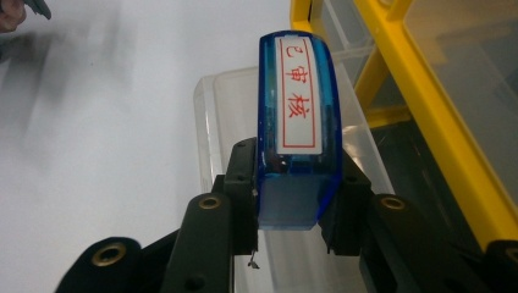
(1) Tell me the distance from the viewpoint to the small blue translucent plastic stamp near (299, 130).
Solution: around 7.1 cm
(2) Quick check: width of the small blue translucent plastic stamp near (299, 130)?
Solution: around 2.2 cm
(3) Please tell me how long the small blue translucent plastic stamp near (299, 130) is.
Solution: around 6.6 cm
